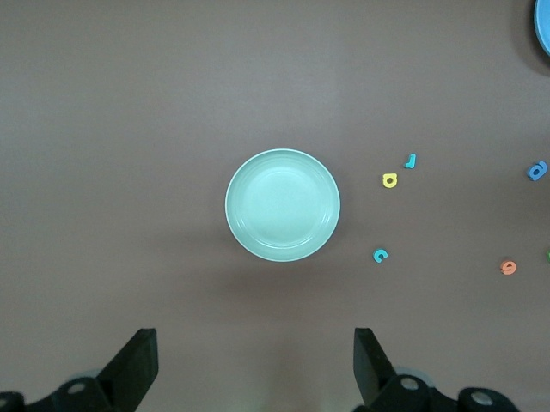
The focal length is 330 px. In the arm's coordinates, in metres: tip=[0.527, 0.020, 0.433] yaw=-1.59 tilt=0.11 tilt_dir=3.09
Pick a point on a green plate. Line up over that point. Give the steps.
Green plate: pixel (281, 197)
Spot straight below the gripper: (272, 196)
Offset right in the image ≈ 0.015 m
Offset up in the image ≈ -0.003 m
Image right, in the arm's axes = (cos(yaw), sin(yaw)) = (cos(-1.59), sin(-1.59)) = (-0.019, -1.000)
Image up, in the arm's axes = (-sin(yaw), cos(yaw)) = (1.000, -0.019)
Move = offset right × image right + offset up × image up = 0.015 × (-0.019, -1.000) + (-0.003) × (1.000, -0.019) = (-0.003, -0.015) m
Target = tip + move = (0.527, 0.020) + (-0.003, -0.015) = (0.524, 0.005) m
Distance to move = √((-0.003)² + (-0.015)²) = 0.015 m
Lined up before the move (within 0.02 m)? 0.015 < 0.02, so yes
